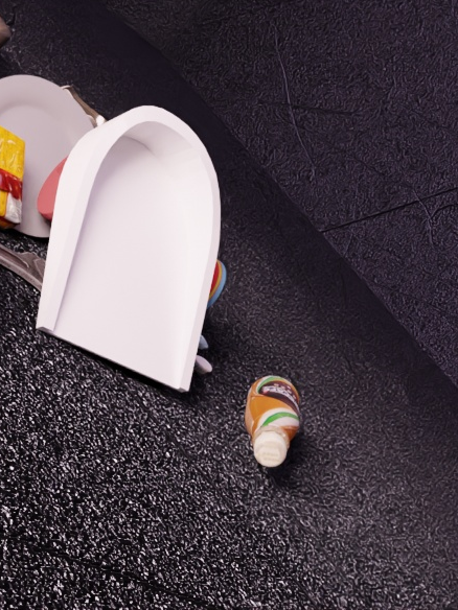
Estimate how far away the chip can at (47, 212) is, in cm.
103.7
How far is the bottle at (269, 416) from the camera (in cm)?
104.1
